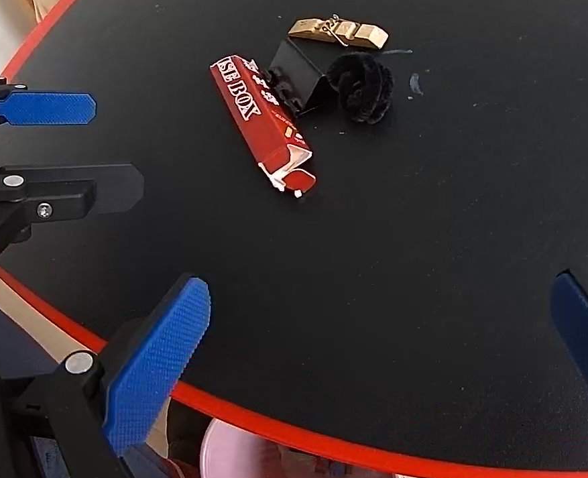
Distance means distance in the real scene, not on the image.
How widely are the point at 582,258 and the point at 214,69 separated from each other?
195 millimetres

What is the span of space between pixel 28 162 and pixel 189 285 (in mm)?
226

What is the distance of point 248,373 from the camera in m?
0.152

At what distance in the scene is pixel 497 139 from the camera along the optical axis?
15.7cm

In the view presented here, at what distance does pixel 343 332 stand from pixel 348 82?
106 millimetres

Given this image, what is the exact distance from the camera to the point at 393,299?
147mm

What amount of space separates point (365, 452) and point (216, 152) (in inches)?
5.85

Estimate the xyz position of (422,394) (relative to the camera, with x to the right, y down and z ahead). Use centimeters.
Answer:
(4.1, 5.5, 13.0)

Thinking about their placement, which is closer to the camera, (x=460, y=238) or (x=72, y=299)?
(x=460, y=238)

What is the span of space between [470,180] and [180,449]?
0.560m

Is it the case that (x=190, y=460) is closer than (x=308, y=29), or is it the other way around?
(x=308, y=29)

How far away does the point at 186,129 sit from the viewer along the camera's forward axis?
213 mm

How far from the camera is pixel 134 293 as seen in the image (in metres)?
0.181

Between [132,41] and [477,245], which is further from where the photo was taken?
[132,41]

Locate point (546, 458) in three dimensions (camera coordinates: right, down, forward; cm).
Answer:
(7.8, 8.0, 10.6)

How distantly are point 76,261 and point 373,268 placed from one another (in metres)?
0.154

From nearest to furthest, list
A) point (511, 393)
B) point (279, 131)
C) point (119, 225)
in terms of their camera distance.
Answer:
point (511, 393) < point (279, 131) < point (119, 225)

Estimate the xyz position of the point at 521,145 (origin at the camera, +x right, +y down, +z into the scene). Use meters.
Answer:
(0.095, -0.037, 0.152)

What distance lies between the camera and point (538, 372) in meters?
0.119

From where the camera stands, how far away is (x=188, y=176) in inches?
7.82

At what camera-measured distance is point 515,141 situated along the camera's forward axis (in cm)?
15.4

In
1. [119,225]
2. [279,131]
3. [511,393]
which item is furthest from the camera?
[119,225]

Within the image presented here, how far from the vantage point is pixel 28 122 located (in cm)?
18.1
